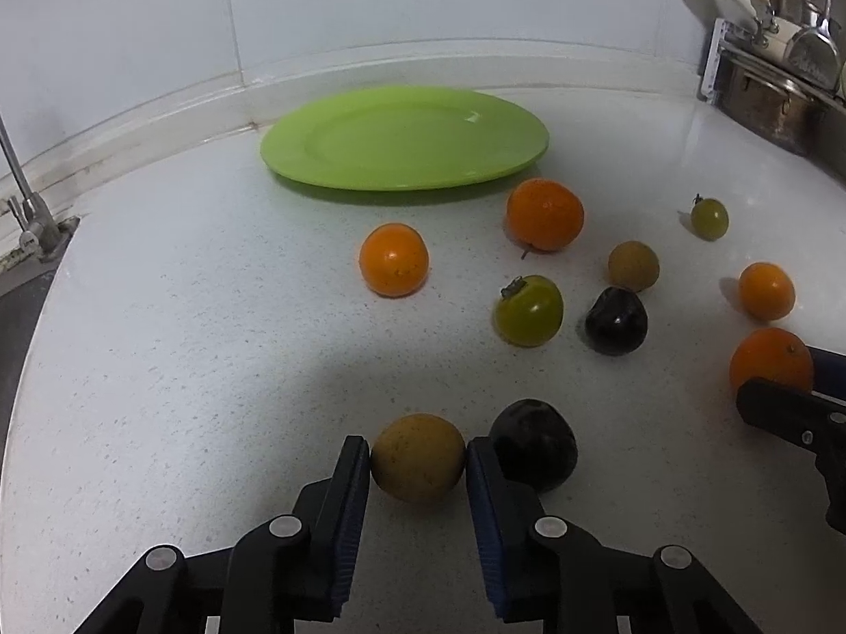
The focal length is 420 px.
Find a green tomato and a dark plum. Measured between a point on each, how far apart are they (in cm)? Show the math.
Green tomato: pixel (529, 309), depth ≈ 15.6 cm
Dark plum: pixel (533, 444), depth ≈ 11.8 cm
Difference across the image ≈ 4.3 cm
Depth difference = 15.6 - 11.8 = 3.8 cm
Distance = √(difference across the image² + depth difference²) = √(4.3² + 3.8²) = 5.7 cm
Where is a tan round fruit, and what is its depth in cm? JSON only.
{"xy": [417, 456], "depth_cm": 11.1}
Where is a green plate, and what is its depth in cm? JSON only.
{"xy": [405, 136], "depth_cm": 30.6}
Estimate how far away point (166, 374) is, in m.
0.164
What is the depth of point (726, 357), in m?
0.163
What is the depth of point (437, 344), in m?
0.173
